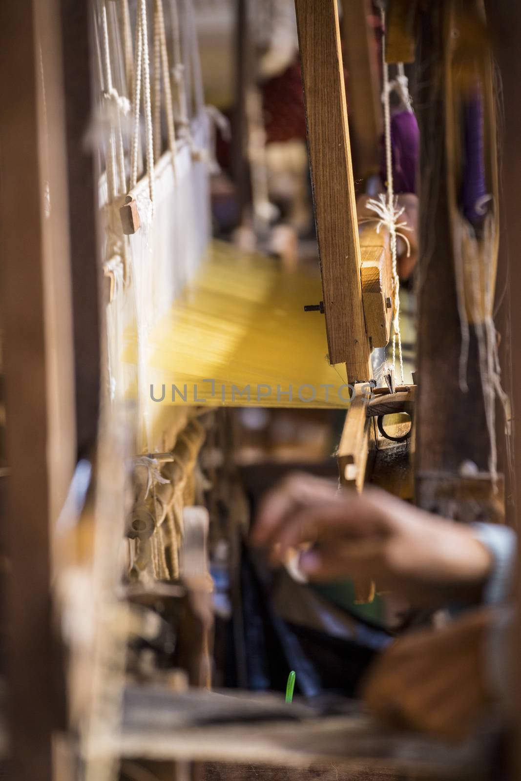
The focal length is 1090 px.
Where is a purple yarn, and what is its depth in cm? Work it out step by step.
Pixel: (473, 161)
Edge pixels: (473, 225), (476, 89)
Apparent size = √((476 - 473)² + (225 - 89)²) = 136 px
Physical size ≈ 13.0 cm
Distance = focal length × physical size / apparent size = 1090 × 13.0 / 136 = 104.2 cm
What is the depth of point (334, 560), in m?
0.823
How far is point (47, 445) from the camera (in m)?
0.817
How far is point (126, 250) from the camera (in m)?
1.260
